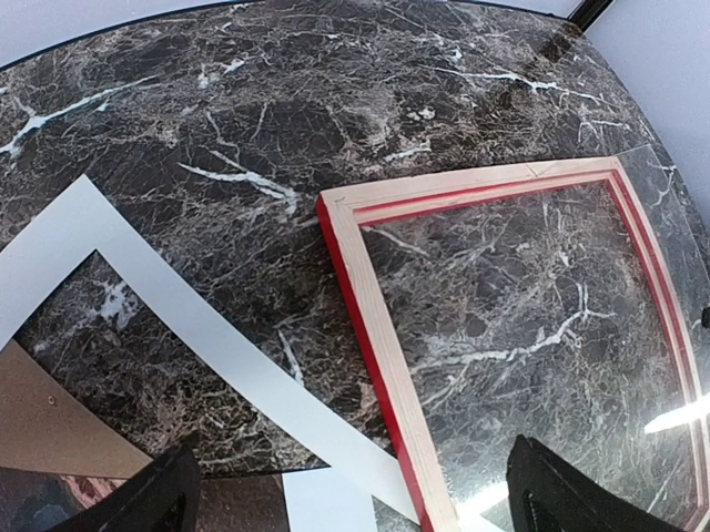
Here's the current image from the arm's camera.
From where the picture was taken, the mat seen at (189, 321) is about eight inches away.
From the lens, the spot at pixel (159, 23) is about ten inches away.
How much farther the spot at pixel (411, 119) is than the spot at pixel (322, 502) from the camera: four inches.
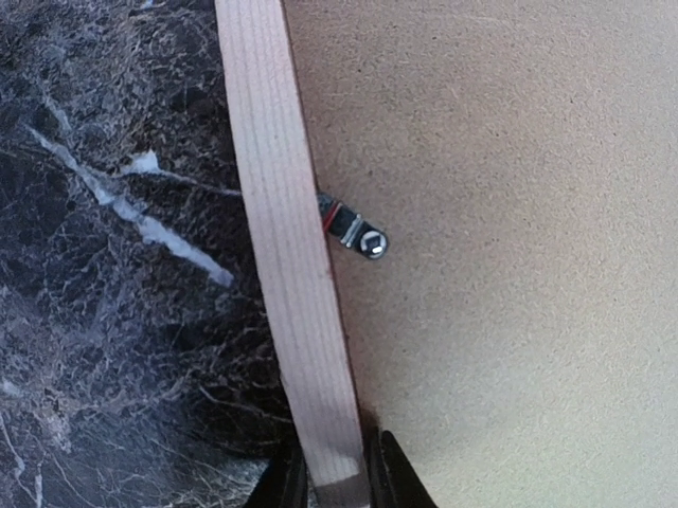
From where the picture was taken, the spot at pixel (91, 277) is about four inches away.
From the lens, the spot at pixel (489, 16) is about four inches away.
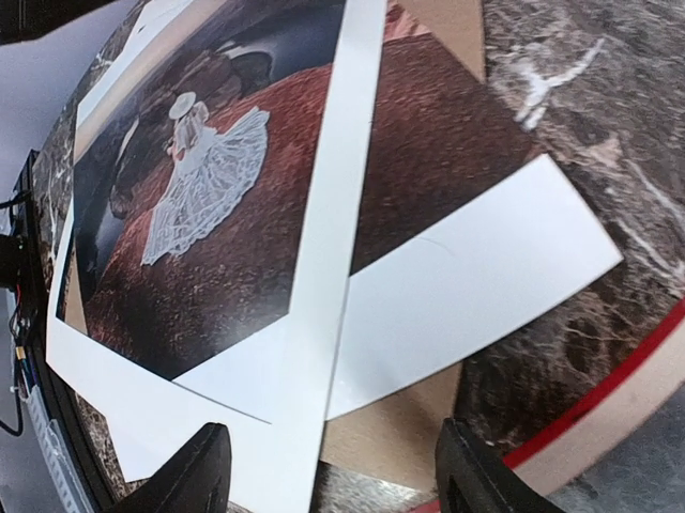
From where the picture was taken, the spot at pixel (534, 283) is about four inches away.
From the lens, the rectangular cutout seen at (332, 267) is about six inches away.
